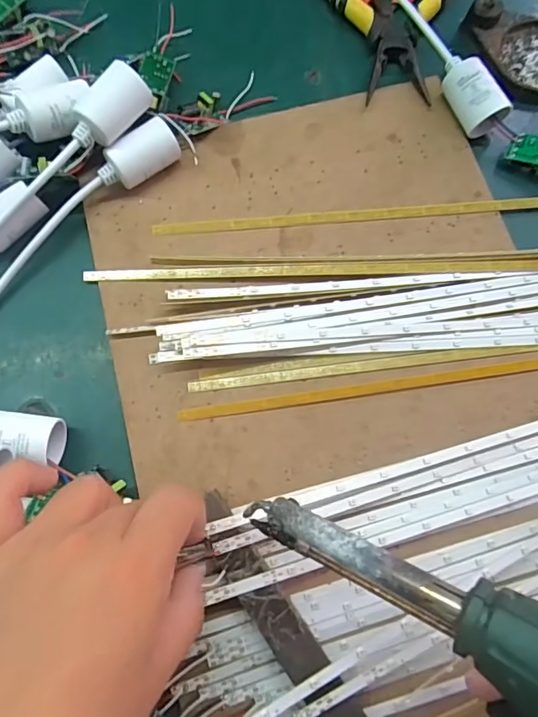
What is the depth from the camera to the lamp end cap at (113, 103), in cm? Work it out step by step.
Edges: (78, 125), (133, 69)
Actual size across the view ≈ 4.7 cm
Size in pixels = sqrt((133 - 78)^2 + (125 - 69)^2) = 78 px
Focal length ≈ 490 px
Distance = focal length * actual size / size in pixels = 490 * 4.7 / 78 = 29.5 cm
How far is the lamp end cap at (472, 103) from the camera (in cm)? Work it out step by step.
Edges: (448, 65), (491, 127)
Actual size across the view ≈ 5.1 cm
Size in pixels = sqrt((491 - 448)^2 + (127 - 65)^2) = 75 px
Distance = focal length * actual size / size in pixels = 490 * 5.1 / 75 = 33.3 cm
